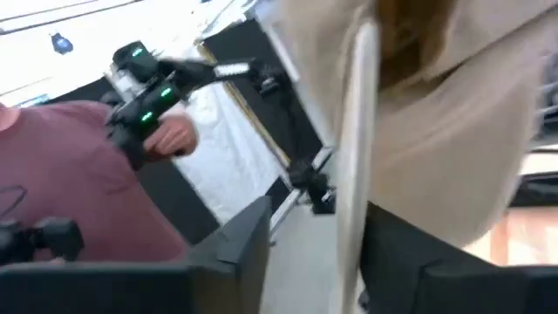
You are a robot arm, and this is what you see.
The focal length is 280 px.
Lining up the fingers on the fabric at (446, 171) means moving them 6.4cm to the right and 0.7cm up.
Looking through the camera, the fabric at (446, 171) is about 12.5cm away.
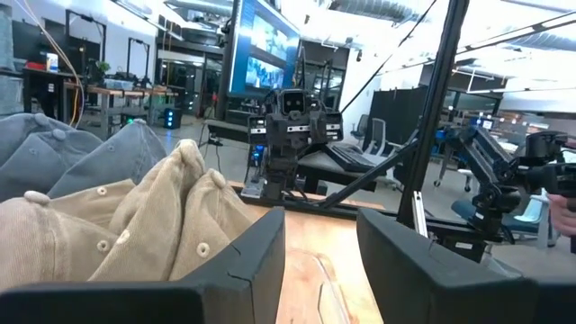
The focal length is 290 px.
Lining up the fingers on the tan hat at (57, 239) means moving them 15.5cm to the left and 5.0cm down.
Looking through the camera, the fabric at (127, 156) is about 33.2cm away.
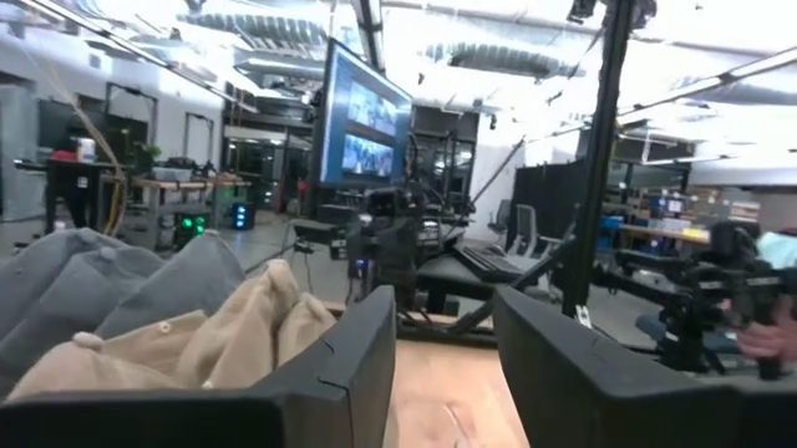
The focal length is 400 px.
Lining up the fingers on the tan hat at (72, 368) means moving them 17.5cm to the left and 7.9cm down.
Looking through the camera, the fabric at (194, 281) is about 35.4cm away.
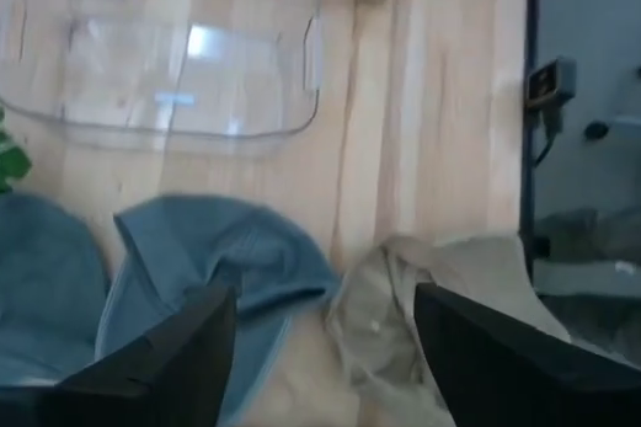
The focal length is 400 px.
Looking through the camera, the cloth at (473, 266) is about 43.0cm away.
